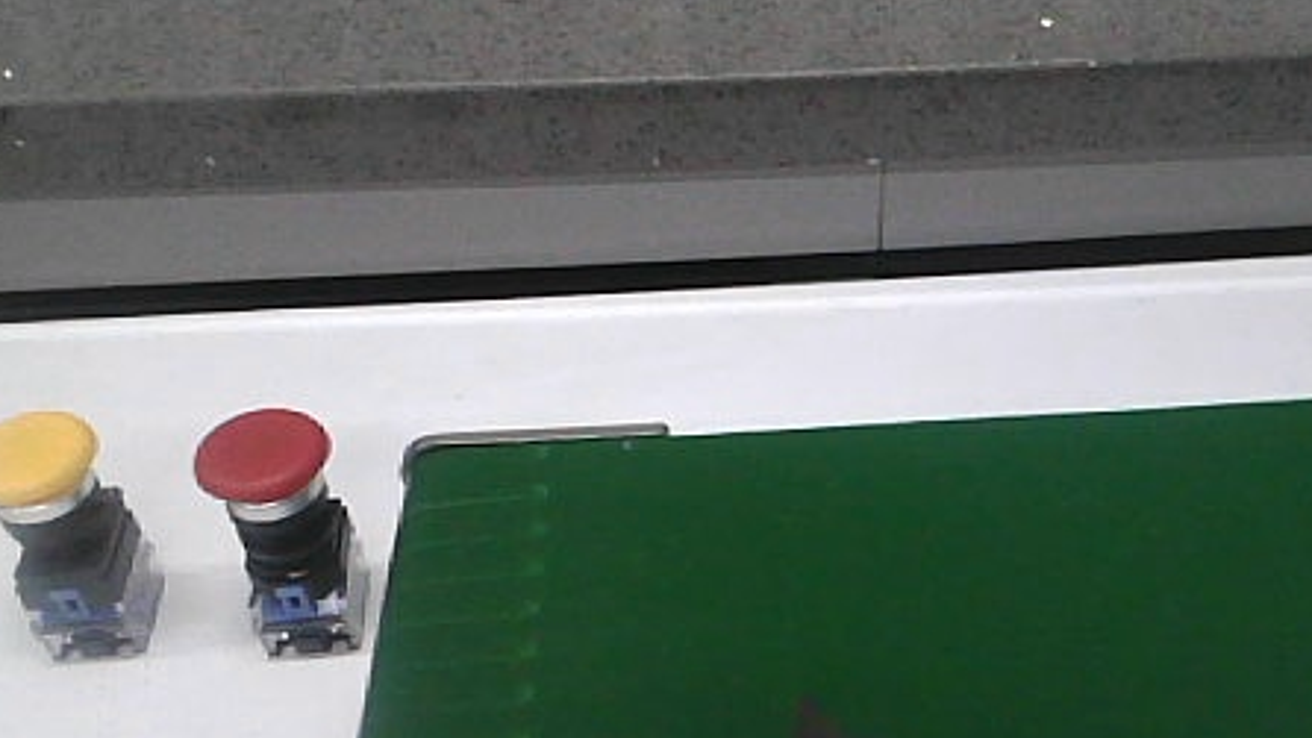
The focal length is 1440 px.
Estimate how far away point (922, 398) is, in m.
0.550
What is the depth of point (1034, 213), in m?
0.594
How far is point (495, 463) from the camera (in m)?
0.426
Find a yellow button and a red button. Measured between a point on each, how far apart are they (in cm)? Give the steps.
Yellow button: at (30, 460), depth ≈ 42.2 cm
Red button: at (260, 457), depth ≈ 42.2 cm
Offset across the image ≈ 6.6 cm
Depth offset = 42.2 - 42.2 = 0.0 cm
Distance = sqrt(offset across the image^2 + depth offset^2) = sqrt(6.6^2 + 0.0^2) = 6.6 cm
